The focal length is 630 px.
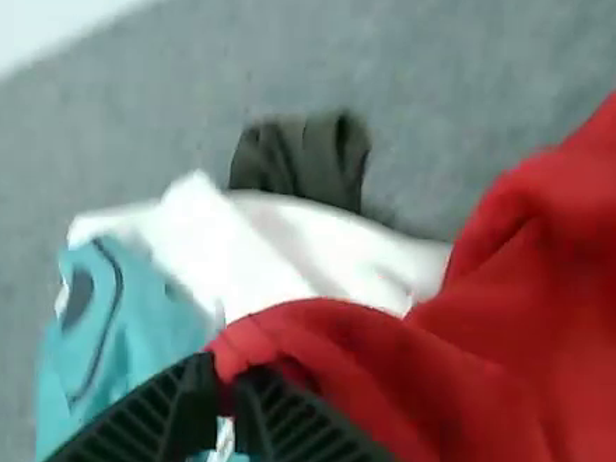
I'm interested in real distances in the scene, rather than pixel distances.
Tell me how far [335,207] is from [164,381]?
24.0cm

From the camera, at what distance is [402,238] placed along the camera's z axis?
34.4 centimetres

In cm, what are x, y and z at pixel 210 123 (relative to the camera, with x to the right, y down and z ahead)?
(-6.5, -7.1, 42.2)

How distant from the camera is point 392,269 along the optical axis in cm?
30.2

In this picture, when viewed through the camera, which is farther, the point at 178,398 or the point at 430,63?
the point at 430,63

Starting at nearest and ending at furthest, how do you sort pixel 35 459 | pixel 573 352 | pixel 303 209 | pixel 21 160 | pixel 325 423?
pixel 325 423
pixel 573 352
pixel 303 209
pixel 35 459
pixel 21 160

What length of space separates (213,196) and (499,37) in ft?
0.62

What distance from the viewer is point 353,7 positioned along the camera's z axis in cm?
41.3

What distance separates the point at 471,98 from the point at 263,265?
0.511ft

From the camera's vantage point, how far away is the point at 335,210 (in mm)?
350

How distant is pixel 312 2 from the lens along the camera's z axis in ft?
1.40

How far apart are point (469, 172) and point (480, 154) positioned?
1.1 centimetres

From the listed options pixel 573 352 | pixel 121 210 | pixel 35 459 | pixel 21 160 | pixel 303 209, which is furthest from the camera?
pixel 21 160

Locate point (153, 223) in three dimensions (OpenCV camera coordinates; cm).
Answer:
(-8.5, -0.4, 34.4)

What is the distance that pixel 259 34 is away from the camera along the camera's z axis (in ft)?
1.42

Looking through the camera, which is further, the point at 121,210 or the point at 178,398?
the point at 121,210

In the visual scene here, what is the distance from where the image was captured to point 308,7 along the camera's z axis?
0.43 meters

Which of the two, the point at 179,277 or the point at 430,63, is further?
the point at 430,63

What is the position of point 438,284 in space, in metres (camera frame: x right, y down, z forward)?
(0.062, 0.026, 0.303)

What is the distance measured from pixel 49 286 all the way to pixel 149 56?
182mm

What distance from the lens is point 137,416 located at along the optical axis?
10.6 cm

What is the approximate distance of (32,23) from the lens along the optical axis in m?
0.50

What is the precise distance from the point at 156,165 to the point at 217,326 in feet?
0.51
